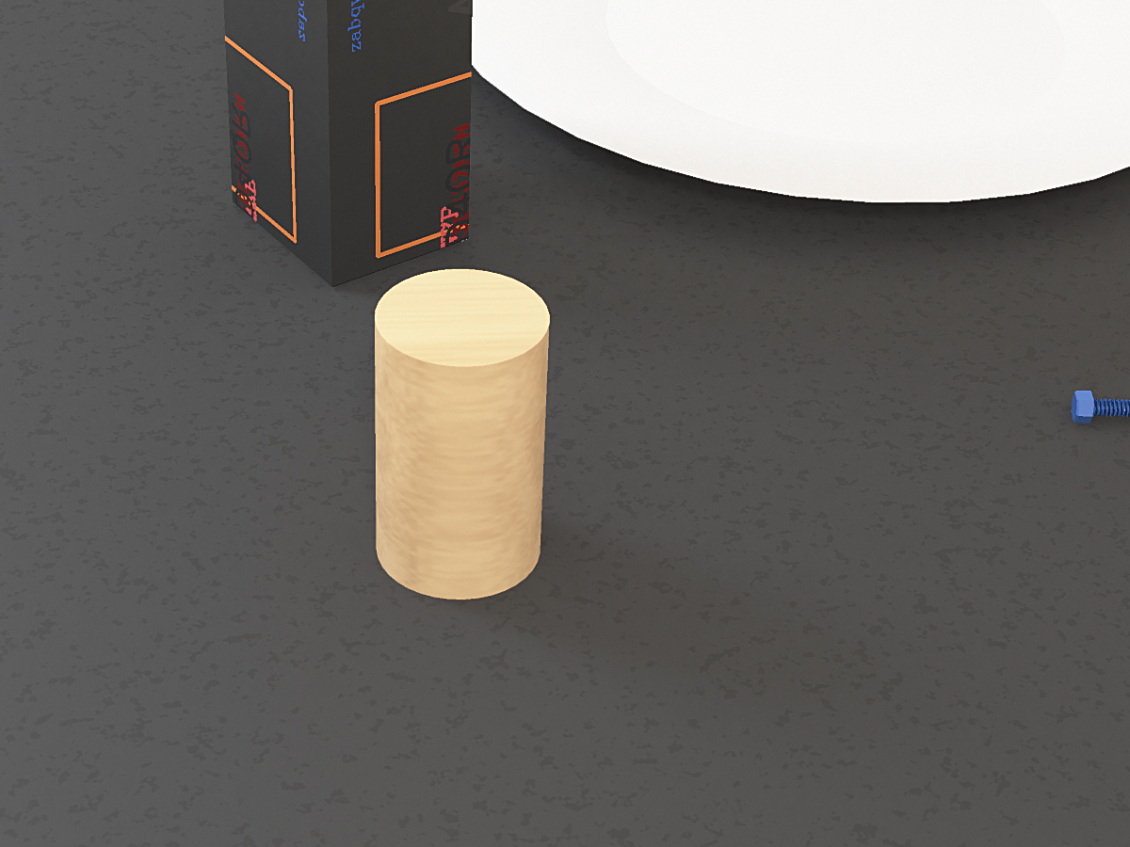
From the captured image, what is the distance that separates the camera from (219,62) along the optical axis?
698mm

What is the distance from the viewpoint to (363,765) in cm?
48.4

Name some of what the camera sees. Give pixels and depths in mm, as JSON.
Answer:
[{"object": "cylinder", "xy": [460, 431], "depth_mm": 498}]

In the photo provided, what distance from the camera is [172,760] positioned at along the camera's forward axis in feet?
1.583

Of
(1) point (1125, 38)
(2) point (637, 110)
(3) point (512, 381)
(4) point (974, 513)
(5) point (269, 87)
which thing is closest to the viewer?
(3) point (512, 381)

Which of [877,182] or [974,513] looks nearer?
[974,513]

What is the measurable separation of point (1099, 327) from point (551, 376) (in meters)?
0.131

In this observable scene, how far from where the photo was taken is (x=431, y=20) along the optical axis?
0.588m

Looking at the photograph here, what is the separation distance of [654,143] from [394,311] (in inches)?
6.29

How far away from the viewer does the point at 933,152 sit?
0.653 metres

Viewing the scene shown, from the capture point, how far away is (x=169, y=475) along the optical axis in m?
0.552

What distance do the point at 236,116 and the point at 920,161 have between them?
16.8 cm

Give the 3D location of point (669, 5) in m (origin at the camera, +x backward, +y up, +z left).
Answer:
(-0.726, 0.116, -0.029)

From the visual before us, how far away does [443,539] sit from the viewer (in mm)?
514

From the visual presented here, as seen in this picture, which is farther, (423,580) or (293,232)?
(293,232)

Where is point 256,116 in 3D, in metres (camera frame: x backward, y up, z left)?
(-0.614, 0.072, 0.072)

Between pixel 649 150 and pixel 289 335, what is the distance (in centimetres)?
10.6

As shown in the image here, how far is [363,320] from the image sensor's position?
602 millimetres
